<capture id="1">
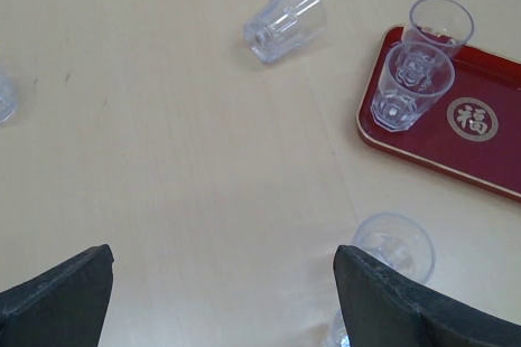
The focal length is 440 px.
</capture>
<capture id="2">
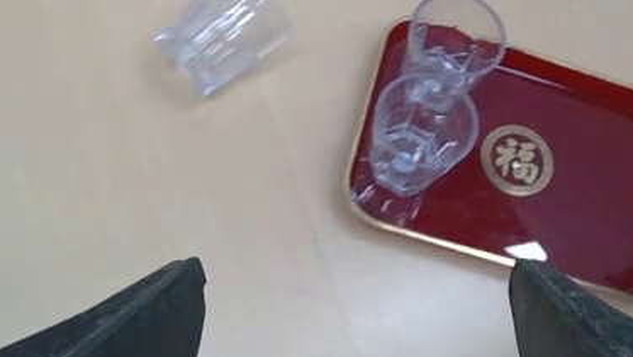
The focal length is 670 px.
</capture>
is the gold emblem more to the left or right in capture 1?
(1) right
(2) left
1
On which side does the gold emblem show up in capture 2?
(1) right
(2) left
1
